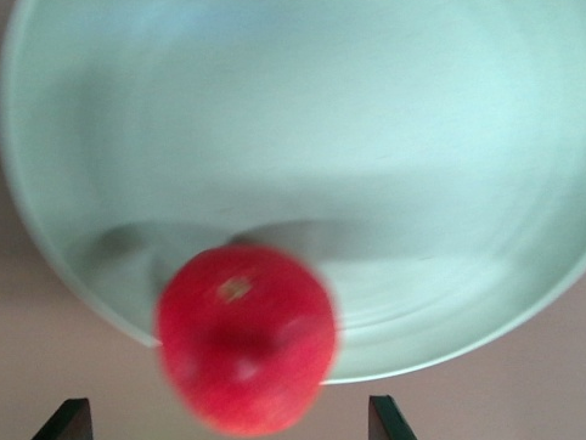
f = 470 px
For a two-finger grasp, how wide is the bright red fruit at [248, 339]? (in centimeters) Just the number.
6.8
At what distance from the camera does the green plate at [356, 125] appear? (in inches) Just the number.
7.1
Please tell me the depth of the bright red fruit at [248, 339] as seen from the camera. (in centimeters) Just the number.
16.5
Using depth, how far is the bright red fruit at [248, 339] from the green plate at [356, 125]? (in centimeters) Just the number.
9.0
